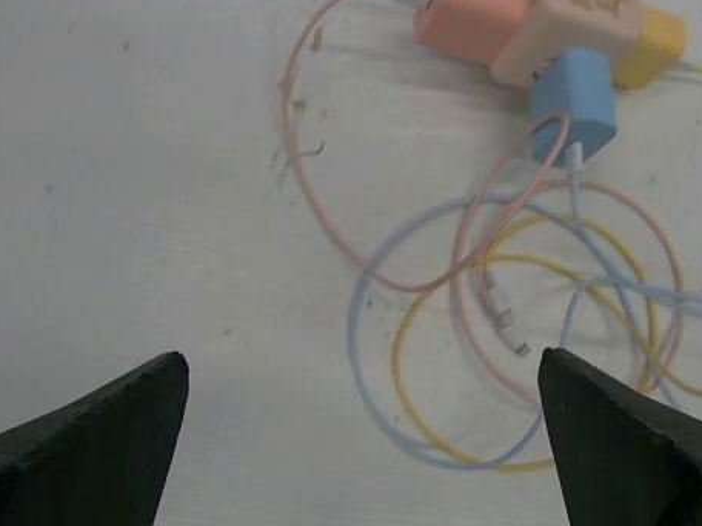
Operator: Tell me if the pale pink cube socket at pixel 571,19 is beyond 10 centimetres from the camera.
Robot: Yes.
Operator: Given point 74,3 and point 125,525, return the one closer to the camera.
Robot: point 125,525
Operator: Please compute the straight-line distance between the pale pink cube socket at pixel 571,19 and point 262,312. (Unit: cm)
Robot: 21.2
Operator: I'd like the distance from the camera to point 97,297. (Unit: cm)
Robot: 32.8
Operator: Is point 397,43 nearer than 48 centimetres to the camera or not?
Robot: Yes.
